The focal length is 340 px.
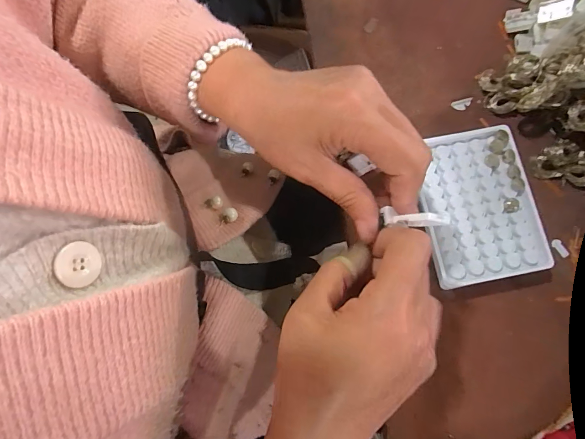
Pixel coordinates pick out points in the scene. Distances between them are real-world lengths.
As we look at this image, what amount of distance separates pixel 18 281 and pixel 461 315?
32.4cm

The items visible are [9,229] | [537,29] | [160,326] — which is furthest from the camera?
[537,29]

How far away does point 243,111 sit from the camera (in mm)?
217

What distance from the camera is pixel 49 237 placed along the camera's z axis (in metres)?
0.18

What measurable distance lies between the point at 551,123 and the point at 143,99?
0.38 m

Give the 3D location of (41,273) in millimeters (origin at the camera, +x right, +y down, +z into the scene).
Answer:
(-127, 27, 175)

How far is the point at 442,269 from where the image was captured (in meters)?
0.29

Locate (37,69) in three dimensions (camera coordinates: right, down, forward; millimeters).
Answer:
(-145, -85, 196)

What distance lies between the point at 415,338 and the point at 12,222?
0.670 feet

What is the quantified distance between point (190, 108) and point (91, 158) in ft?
0.26

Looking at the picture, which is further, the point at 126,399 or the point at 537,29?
the point at 537,29

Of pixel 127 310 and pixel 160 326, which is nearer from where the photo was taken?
pixel 127 310

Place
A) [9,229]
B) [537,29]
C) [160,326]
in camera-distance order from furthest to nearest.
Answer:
[537,29]
[160,326]
[9,229]

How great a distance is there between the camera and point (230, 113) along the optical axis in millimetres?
223

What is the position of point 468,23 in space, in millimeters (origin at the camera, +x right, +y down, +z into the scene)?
(186, -208, 364)

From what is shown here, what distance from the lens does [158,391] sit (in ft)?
0.66

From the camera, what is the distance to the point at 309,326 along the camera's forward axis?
18.6cm

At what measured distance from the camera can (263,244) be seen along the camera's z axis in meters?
0.42

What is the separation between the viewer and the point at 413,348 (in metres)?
0.17

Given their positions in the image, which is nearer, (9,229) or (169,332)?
(9,229)

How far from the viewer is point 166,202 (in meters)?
0.25

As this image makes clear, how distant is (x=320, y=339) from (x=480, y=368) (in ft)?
0.70

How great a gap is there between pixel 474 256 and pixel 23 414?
312mm
